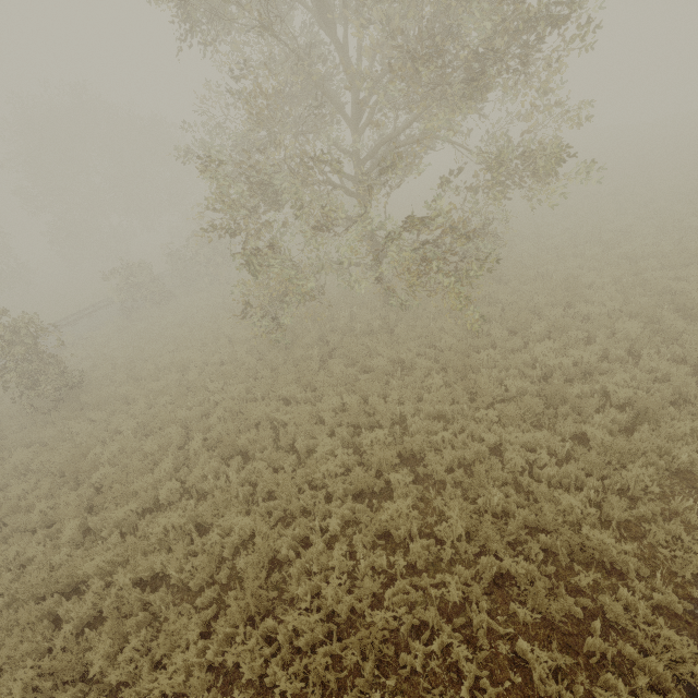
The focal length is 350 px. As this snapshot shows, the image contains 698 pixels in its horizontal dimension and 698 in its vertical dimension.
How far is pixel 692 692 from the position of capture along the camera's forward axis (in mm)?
4176

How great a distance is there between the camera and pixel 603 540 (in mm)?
5195

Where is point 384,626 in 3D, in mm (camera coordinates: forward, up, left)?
(5238, -4166, -532)

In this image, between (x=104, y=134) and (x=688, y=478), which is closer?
(x=688, y=478)

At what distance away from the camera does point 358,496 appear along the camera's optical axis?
7.43 metres

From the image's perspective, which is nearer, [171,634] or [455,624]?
[455,624]

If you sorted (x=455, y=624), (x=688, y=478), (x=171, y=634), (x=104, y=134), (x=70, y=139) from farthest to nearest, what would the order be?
(x=104, y=134), (x=70, y=139), (x=688, y=478), (x=171, y=634), (x=455, y=624)

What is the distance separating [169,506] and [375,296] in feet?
35.1

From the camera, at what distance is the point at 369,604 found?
568 centimetres

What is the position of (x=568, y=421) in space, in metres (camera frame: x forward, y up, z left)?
(7.42, -1.54, -4.67)

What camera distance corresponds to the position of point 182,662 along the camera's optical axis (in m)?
5.28

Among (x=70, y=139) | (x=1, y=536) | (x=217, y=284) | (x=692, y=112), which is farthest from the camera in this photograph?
(x=692, y=112)

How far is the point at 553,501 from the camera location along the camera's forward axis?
627cm

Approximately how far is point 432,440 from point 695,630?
4741 mm

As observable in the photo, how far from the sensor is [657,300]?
34.1 feet

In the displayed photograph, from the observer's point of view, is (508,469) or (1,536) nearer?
(508,469)

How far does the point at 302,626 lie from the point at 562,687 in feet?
11.2

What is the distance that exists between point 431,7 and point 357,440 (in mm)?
9425

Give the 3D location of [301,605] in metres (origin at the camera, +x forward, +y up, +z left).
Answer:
(5.40, -3.97, 0.73)

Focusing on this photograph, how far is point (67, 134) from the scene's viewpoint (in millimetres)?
28766

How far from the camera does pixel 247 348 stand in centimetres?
1389
